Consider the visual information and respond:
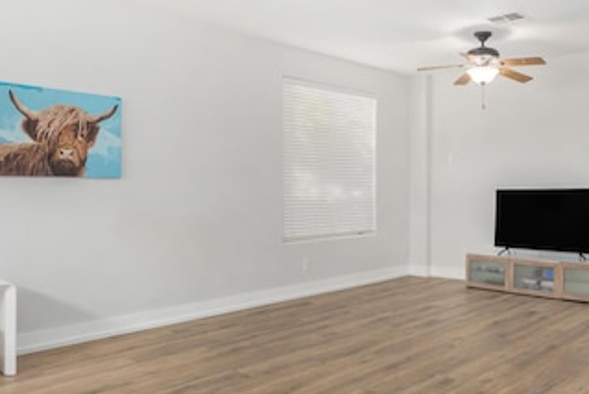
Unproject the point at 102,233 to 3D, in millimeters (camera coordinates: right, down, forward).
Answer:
(-1456, 280, 5028)

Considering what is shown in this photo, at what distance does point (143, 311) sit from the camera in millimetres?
5258

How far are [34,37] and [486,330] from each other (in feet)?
13.3

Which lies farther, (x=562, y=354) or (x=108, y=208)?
(x=108, y=208)

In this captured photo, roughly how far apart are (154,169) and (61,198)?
0.76 metres

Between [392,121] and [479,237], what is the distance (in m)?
1.81

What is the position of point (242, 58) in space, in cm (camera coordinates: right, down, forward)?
(-46, -133, 584)

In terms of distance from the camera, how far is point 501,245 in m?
6.60

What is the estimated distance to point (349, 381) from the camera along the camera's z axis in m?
3.61

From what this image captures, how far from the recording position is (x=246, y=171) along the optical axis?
5907 millimetres

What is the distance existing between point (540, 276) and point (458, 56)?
256cm

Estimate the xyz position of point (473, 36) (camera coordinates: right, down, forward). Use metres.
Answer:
(1.71, -1.54, 5.43)

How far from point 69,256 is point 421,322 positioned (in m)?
2.83

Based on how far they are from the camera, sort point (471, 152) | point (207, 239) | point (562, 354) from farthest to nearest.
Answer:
point (471, 152) > point (207, 239) > point (562, 354)

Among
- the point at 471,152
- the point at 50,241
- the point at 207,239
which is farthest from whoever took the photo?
the point at 471,152

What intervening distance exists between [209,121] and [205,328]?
1832 mm

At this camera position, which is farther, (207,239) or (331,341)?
(207,239)

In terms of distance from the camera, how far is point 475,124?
7021 millimetres

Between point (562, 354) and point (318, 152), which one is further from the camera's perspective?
point (318, 152)

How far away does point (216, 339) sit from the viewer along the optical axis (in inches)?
189

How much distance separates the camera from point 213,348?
453 cm

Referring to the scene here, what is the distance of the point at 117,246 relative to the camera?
16.8 feet

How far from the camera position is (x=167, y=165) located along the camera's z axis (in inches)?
212
